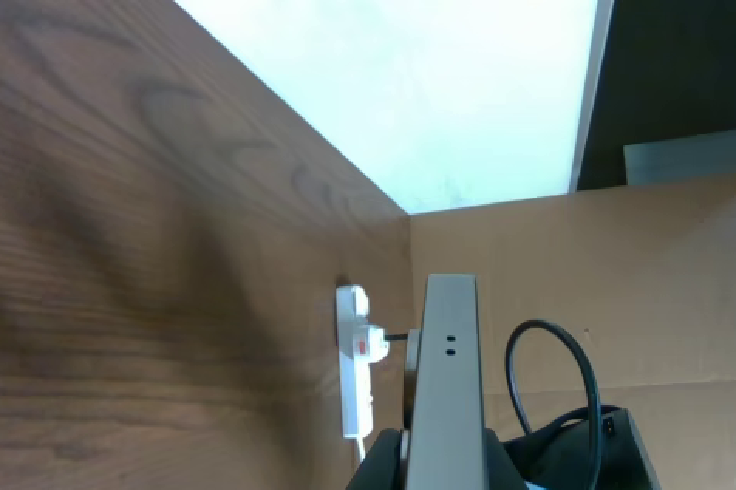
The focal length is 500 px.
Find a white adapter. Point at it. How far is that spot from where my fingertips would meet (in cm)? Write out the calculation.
Where the fingertips would meet: pixel (436, 456), depth ≈ 9.5 cm
White adapter: pixel (364, 345), depth ≈ 66.0 cm
Ahead = object depth - fingertip depth = 66.0 - 9.5 = 56.5 cm
Right of the fingertips ≈ -10.1 cm
Down from the fingertips ≈ 5.4 cm
Distance = √(ahead² + right² + down²) = √(56.5² + (-10.1)² + 5.4²) = 57.6 cm
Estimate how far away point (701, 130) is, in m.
1.00
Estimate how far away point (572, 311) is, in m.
1.03
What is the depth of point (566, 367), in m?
1.02
